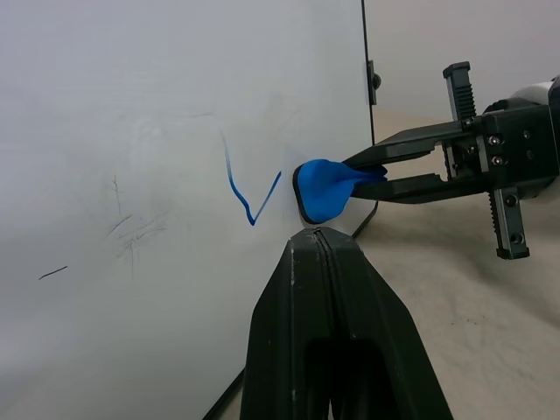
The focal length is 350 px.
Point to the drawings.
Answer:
(235, 189)

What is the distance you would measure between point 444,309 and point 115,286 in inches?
6.86

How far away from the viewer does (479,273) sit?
0.223 m

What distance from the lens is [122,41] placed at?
0.105 m

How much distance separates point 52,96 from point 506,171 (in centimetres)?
19.6

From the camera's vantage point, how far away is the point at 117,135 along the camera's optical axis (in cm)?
10.5

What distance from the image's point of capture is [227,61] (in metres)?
0.142

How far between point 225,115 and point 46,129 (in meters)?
0.067

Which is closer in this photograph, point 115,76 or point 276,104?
point 115,76

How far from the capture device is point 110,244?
0.104 meters

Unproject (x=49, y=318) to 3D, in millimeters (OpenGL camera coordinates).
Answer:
(-61, -29, -90)

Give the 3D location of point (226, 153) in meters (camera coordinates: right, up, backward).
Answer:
(-0.022, 0.024, -0.142)

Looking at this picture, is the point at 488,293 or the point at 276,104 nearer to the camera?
the point at 276,104

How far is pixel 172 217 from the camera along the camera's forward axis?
121 millimetres

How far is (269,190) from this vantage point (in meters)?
0.168

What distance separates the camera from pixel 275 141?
0.171 meters

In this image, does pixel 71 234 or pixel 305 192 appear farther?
pixel 305 192

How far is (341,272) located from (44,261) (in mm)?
77
